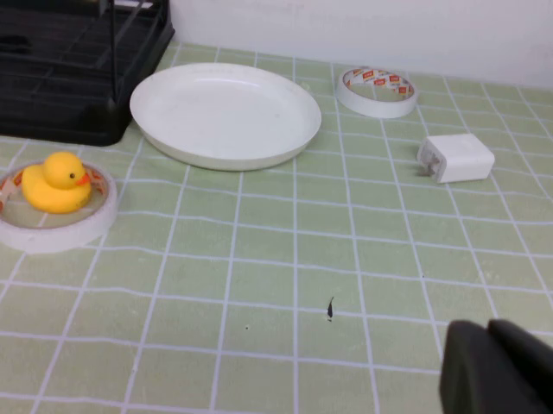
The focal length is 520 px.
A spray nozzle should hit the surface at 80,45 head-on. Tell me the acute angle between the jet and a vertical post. 2 deg
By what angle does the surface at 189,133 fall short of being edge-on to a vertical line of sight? 90 deg
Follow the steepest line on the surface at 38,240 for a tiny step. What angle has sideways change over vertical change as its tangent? 17 deg
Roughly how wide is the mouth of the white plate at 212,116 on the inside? 17.8 centimetres
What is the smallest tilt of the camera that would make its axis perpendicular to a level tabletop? 51 deg
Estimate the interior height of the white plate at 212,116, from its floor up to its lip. 1.5 centimetres
